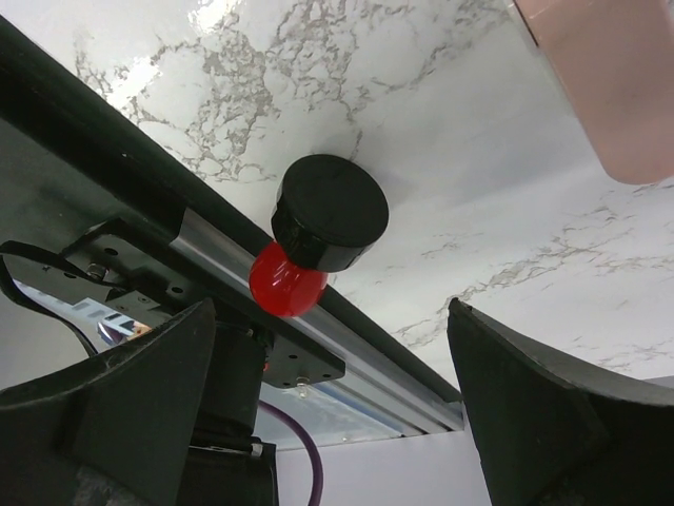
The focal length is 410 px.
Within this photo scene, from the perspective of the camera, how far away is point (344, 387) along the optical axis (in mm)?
367

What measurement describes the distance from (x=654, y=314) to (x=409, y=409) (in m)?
0.231

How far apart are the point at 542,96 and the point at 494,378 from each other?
0.305 feet

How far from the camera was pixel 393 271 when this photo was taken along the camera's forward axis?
0.219 meters

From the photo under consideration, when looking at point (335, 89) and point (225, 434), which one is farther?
point (225, 434)

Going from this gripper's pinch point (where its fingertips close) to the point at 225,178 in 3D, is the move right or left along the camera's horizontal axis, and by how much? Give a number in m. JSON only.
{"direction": "left", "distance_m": 0.044}

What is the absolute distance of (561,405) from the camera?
0.245ft

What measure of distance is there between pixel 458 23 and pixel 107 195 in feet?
0.516

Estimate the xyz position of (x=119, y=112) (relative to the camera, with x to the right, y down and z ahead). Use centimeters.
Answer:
(-7.9, -5.2, 15.0)

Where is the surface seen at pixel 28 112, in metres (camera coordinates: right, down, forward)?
(-0.118, -0.055, 0.157)

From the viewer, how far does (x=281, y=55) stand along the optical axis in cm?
12.9

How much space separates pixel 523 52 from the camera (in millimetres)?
123

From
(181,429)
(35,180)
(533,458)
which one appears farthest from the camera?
(35,180)

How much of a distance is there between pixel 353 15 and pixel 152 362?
109 millimetres

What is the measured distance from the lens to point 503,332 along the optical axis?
0.109m

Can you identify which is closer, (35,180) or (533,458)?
(533,458)

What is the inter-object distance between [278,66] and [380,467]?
0.473 metres

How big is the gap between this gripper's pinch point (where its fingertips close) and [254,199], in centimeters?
6.5

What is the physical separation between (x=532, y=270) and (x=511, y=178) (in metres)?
0.069

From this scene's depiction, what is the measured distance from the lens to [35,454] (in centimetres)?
6.1

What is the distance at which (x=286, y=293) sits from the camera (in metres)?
0.183

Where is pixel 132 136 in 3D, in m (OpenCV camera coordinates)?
(-0.087, -0.050, 0.175)

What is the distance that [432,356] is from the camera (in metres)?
0.303

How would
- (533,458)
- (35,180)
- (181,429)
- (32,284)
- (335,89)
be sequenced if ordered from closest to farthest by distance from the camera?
(533,458)
(181,429)
(335,89)
(35,180)
(32,284)

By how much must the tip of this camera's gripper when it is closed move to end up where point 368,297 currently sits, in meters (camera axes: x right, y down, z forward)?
(0.021, 0.005, 0.092)

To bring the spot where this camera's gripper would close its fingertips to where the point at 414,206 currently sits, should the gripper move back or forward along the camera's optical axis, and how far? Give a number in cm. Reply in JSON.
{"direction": "forward", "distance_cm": 3.0}

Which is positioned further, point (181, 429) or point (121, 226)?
point (121, 226)
